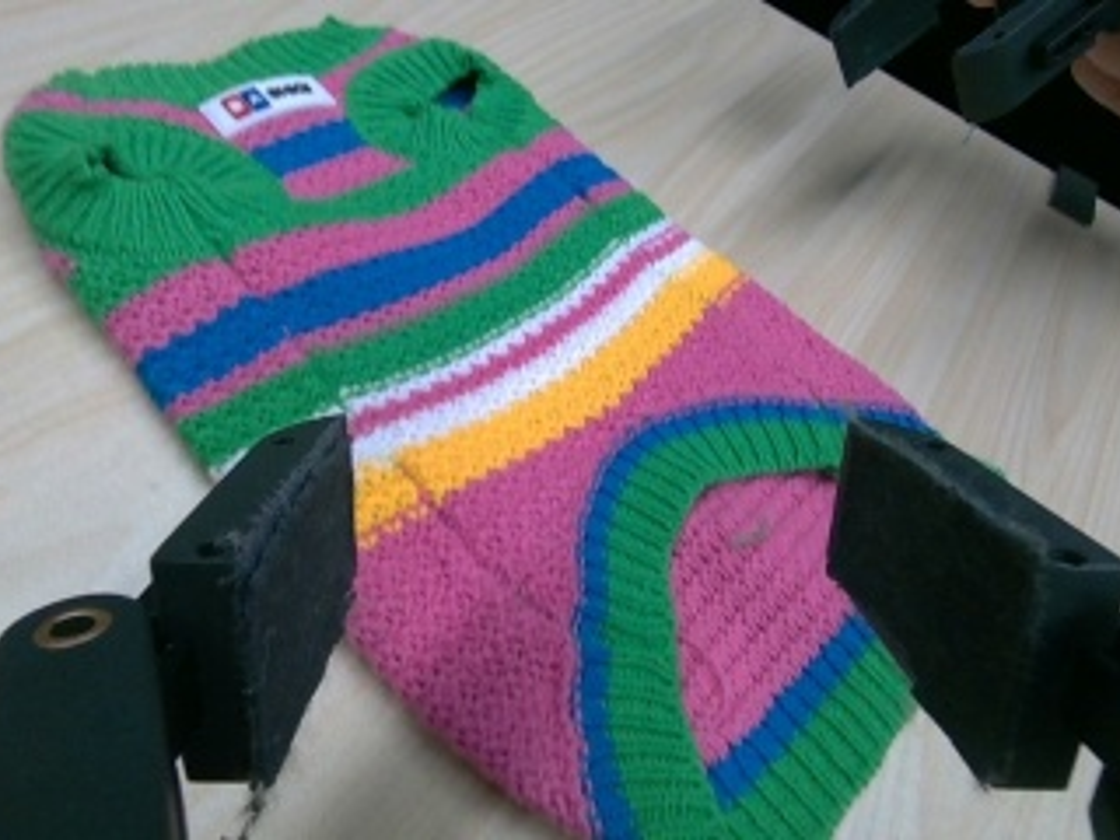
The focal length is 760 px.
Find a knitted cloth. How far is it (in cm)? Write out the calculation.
Position in the image: (341, 236)
Edge pixels: (69, 74), (885, 745)
Span in pixels = √((885 − 69)² + (745 − 74)²) = 1056 px
Actual span ≈ 26.6 cm
Distance = focal length × actual span ÷ span in pixels = 760 × 26.6 ÷ 1056 = 19.1 cm
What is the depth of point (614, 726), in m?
0.142
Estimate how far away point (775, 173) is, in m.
0.297
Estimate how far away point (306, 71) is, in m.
0.240
